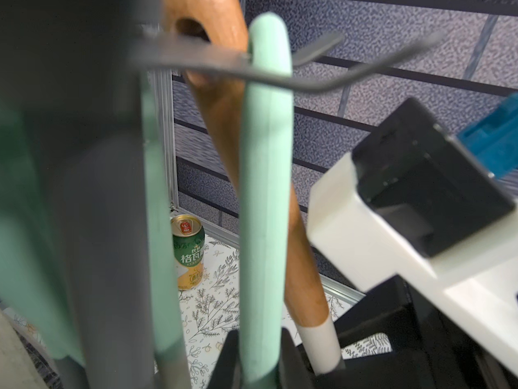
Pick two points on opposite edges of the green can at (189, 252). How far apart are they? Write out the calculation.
Actual size ~ 11.8 cm
Edges: (186, 214), (192, 287)
Size in the image = sqrt((192 - 186)**2 + (287 - 214)**2) = 73 px
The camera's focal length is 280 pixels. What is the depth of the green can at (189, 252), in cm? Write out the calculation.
Depth = focal length * actual size / size in the image = 280 * 11.8 / 73 = 45.3 cm
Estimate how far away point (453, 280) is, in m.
0.076
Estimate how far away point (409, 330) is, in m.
0.121
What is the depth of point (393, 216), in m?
0.076
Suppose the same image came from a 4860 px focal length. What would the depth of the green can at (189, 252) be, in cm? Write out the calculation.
Depth = focal length * actual size / size in the image = 4860 * 11.8 / 73 = 785.6 cm
